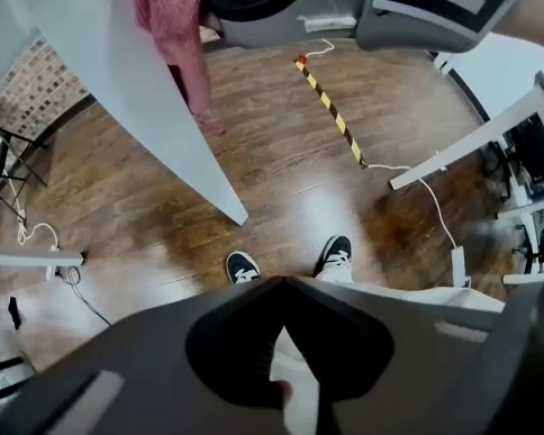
If I'm looking through this camera, how far away is pixel [182, 261]?

approx. 25.7 inches

At what distance from the camera does pixel [342, 166] appear?

approx. 29.1 inches

Which would the camera see as farther away: pixel [348, 109] or pixel [280, 254]?

pixel [348, 109]

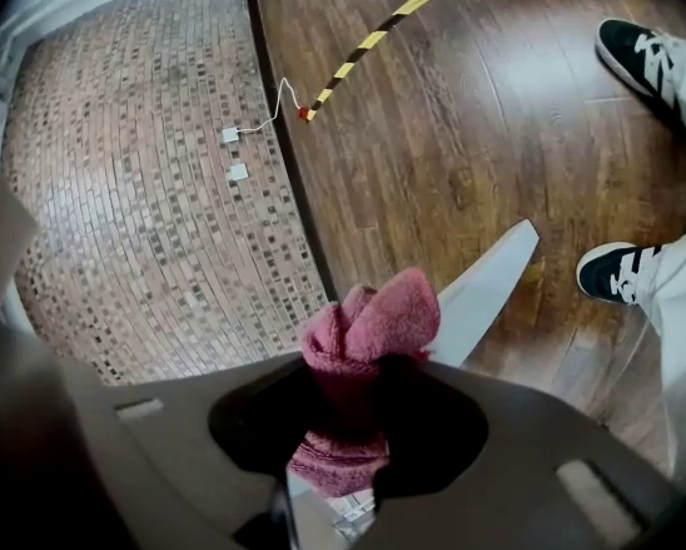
If I'm looking through this camera, how far away is pixel [255, 257]?

approx. 45.1 inches

At what distance from the camera does the cloth at [366, 335] appear?

approx. 3.4 inches

Which would the camera see as farther away: pixel [424, 267] or pixel [278, 179]?

pixel [278, 179]

